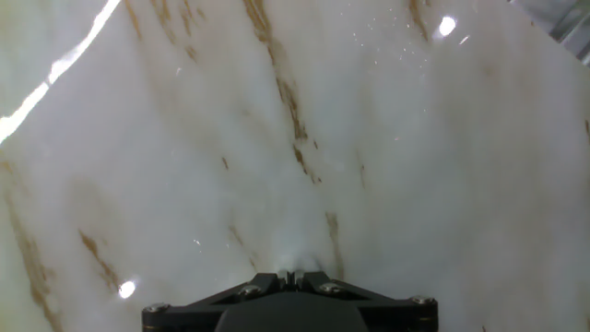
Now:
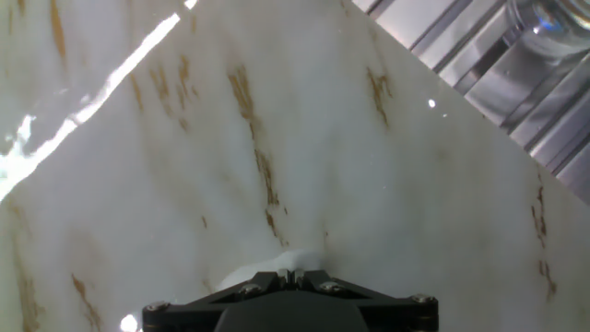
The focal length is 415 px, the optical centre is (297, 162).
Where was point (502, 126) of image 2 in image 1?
[551, 35]
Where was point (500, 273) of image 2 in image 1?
[553, 196]
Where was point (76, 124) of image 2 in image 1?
[69, 63]
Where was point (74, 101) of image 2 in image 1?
[60, 34]
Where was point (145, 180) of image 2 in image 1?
[153, 120]
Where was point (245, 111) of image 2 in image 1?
[262, 33]
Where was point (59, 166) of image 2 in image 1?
[51, 111]
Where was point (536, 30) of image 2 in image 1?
out of view
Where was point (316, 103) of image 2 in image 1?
[343, 20]
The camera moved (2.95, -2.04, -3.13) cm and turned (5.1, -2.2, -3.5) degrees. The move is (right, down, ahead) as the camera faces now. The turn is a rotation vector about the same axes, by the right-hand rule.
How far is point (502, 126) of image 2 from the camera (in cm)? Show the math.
Match in image 1: (551, 35)
Lens distortion: small
Corrected for the turn = (551, 35) rotated by (-5.1, 2.2, 3.5) degrees = (574, 88)
Shift in x = 574 - 502 = 72 px
Pixels from centre = 574 - 297 = 277 px
Depth = (focal length * move right - pixels from centre * move ahead) / shift = (415 * 2.95 - 277 * (-3.13)) / 72 = (1224.25 - (-867.01)) / 72 = 2091.26 / 72 = 29.0 cm
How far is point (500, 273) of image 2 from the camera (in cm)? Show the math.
Match in image 1: (553, 196)
Lens distortion: small
Corrected for the turn = (553, 196) rotated by (-5.1, 2.2, 3.5) degrees = (575, 252)
Shift in x = 575 - 500 = 75 px
Pixels from centre = 575 - 297 = 278 px
Depth = (focal length * move right - pixels from centre * move ahead) / shift = (415 * 2.95 - 278 * (-3.13)) / 75 = (1224.25 - (-870.14)) / 75 = 2094.39 / 75 = 27.9 cm
